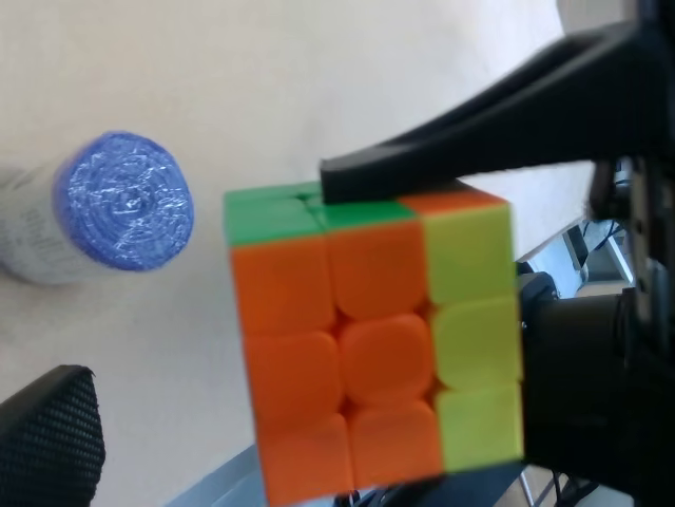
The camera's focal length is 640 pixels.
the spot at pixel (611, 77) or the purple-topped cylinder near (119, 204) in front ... spot at pixel (611, 77)
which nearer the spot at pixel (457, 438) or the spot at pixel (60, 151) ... spot at pixel (457, 438)
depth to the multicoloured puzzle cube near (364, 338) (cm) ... 13.5
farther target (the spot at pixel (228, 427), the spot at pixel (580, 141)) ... spot at pixel (228, 427)
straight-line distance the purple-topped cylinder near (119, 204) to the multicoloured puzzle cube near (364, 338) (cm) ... 18.9
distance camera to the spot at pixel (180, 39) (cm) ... 45.3
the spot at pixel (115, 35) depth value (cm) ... 42.0
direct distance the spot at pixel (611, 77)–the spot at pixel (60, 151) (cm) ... 33.9
